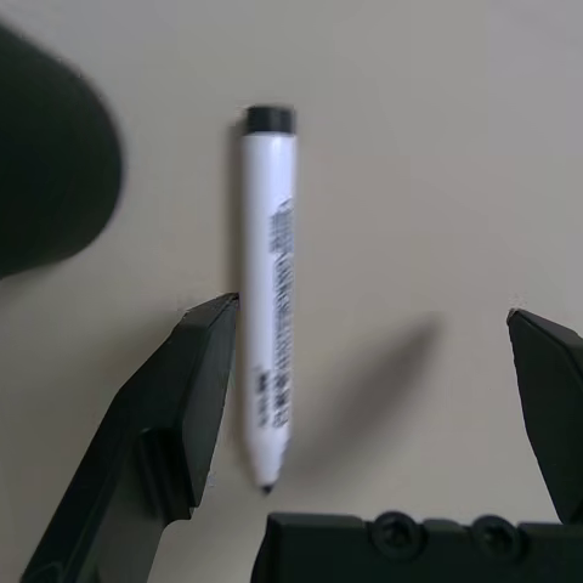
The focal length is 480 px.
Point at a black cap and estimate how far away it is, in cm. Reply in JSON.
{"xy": [264, 118], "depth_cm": 13.1}
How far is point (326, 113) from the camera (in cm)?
13.2
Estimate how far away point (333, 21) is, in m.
0.13
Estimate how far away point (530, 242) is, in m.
0.14
